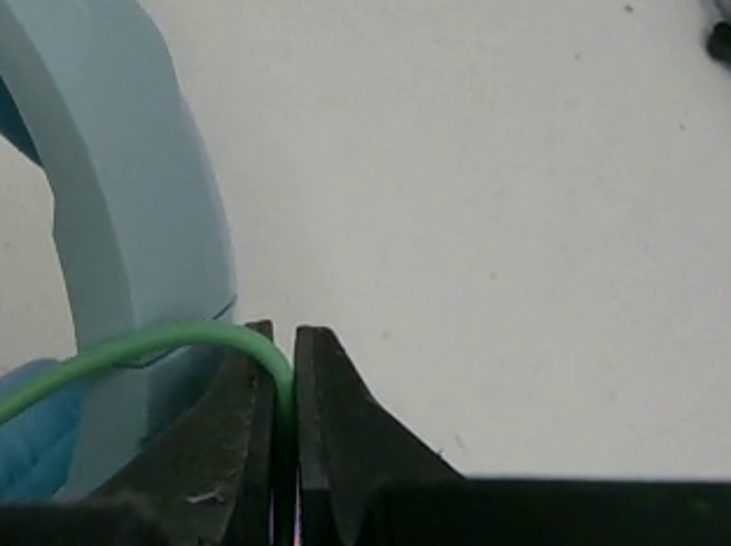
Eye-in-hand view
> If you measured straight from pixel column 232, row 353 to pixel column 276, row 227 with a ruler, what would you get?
28.8 cm
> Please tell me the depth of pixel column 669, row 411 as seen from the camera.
48.7 cm
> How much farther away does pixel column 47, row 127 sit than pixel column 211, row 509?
3.9 cm
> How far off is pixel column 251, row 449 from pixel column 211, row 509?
1.8 cm
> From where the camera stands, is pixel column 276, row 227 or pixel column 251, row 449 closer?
pixel column 251, row 449
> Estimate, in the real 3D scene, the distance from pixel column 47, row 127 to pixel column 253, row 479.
5.6 cm
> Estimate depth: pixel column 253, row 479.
8.6 cm
